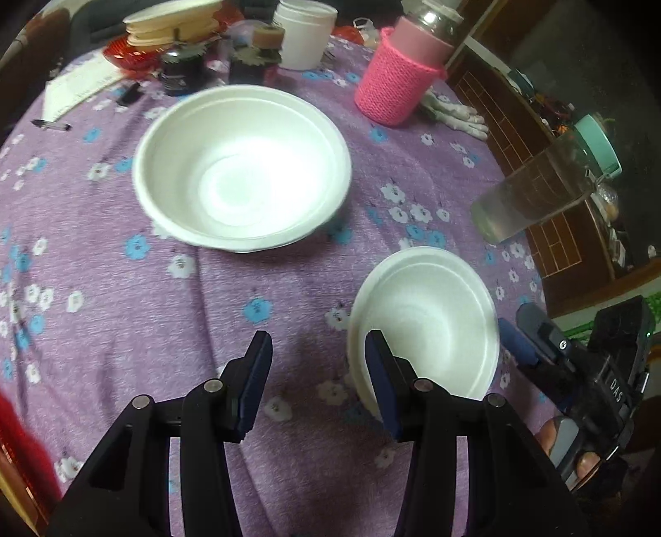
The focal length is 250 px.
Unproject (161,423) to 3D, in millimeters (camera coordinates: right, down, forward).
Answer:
(-51, 50, 60)

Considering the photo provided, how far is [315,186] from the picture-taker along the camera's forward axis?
0.179m

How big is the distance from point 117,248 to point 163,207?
69mm

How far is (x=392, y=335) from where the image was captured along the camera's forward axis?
18.9 centimetres

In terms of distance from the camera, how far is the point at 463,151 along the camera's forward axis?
1.023 feet

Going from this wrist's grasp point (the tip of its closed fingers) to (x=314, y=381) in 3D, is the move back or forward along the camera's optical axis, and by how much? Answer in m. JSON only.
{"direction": "forward", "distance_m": 0.034}

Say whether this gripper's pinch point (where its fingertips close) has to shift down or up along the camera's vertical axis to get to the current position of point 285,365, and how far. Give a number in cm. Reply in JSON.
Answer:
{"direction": "down", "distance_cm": 3.0}

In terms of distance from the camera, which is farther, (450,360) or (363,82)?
(363,82)

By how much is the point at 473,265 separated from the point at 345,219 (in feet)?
0.514

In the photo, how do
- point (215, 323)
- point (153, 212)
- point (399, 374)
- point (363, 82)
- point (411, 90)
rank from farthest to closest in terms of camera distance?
1. point (363, 82)
2. point (411, 90)
3. point (215, 323)
4. point (153, 212)
5. point (399, 374)

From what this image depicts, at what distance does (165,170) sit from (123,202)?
5.7 cm

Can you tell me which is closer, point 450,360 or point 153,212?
point 153,212

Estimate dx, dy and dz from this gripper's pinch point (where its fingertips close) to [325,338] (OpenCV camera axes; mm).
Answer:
(5, 14, 47)

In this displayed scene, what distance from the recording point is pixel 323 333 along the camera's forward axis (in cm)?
17.8

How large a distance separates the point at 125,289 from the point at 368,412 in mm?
201

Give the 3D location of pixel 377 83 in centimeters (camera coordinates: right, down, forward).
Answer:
(6.9, -21.7, 23.1)

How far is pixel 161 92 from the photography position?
8.29 inches

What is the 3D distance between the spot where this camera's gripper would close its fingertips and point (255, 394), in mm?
54

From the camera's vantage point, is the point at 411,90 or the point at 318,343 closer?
the point at 318,343

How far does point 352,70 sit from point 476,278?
364mm

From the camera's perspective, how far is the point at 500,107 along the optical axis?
0.634 metres

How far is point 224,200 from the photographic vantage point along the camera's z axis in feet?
0.615

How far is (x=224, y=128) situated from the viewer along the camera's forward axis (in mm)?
181

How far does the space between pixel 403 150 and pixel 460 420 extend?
0.940 feet

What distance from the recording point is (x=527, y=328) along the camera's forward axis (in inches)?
4.36

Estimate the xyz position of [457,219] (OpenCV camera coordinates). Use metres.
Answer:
(0.161, -0.059, 0.259)

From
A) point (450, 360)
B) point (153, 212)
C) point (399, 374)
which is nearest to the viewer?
point (399, 374)
